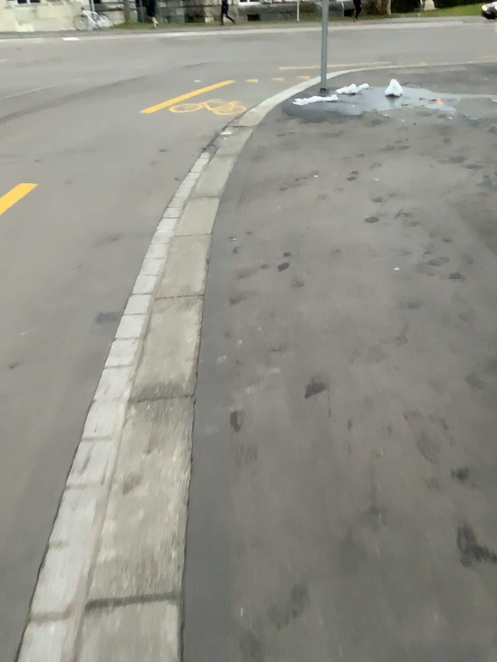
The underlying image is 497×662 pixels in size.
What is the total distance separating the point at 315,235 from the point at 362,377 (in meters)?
1.43

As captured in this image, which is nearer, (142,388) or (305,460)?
(305,460)

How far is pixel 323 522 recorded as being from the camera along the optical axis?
156cm

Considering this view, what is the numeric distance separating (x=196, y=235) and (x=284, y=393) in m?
1.65

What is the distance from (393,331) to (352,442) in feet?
2.39

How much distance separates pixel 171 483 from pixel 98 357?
86 centimetres

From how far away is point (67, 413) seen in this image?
6.80ft

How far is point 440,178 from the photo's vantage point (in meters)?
4.20

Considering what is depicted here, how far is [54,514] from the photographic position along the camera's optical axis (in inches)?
65.9

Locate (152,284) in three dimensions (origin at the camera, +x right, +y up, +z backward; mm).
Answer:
(-508, 211, -2930)

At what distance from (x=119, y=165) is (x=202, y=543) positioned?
402 cm

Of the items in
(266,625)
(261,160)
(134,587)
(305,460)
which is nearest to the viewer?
(266,625)

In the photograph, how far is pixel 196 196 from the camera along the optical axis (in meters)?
4.08

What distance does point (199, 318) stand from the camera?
2.56m

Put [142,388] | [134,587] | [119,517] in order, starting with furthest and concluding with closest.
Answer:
[142,388] → [119,517] → [134,587]

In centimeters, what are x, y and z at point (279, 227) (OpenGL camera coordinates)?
(20, 61, -347)

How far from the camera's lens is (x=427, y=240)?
321 centimetres

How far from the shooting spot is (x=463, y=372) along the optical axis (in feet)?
6.95

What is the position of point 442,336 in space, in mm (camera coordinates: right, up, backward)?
(835, -53, -2336)

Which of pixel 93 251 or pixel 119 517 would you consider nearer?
pixel 119 517

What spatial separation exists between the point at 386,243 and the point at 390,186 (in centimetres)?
106

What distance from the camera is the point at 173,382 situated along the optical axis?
84.6 inches

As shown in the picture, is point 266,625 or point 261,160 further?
point 261,160
